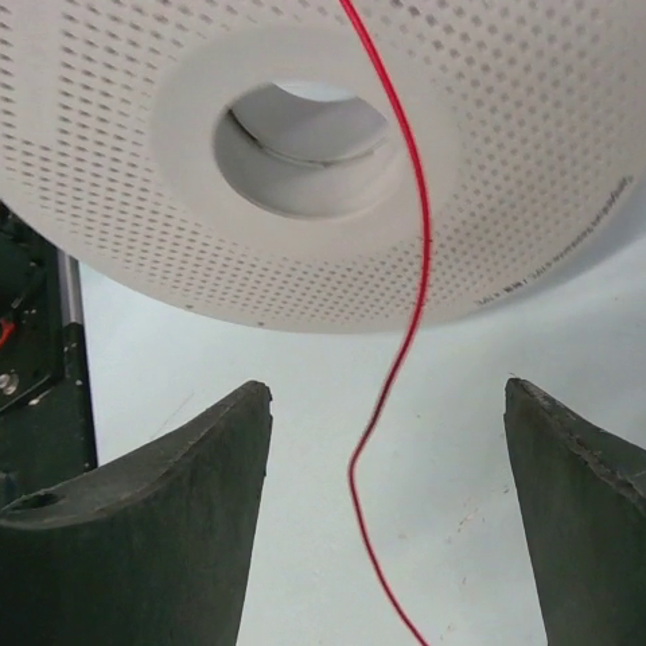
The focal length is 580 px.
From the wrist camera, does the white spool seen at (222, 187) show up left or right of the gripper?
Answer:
left
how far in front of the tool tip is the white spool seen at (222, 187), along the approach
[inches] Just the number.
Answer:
2.4
